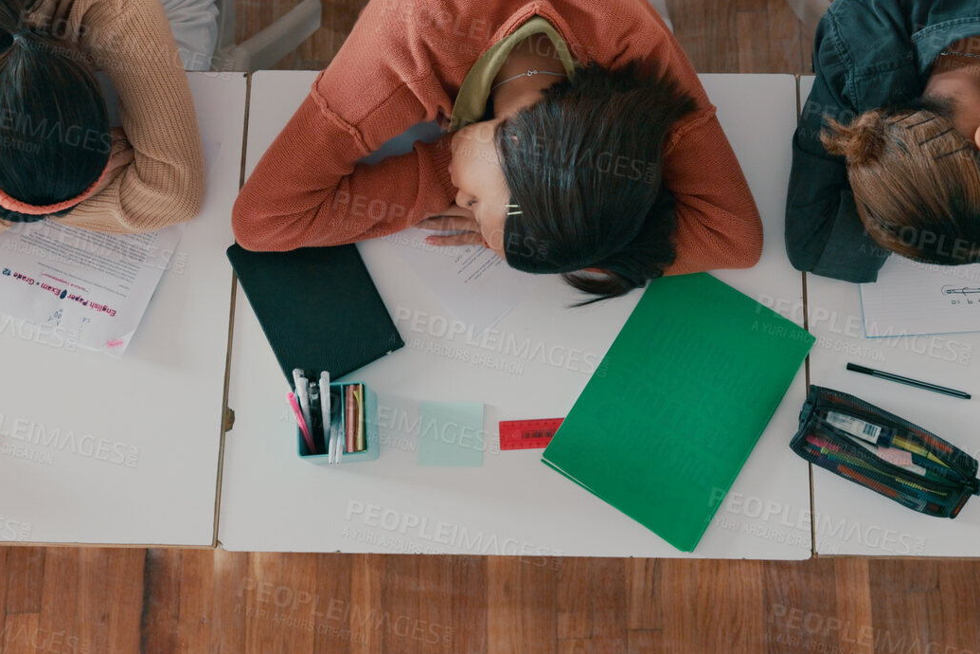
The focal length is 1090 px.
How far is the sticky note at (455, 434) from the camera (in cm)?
151.7
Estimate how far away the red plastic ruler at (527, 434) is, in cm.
151.5
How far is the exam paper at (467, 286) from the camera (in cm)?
157.1
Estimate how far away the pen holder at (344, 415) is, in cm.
150.2
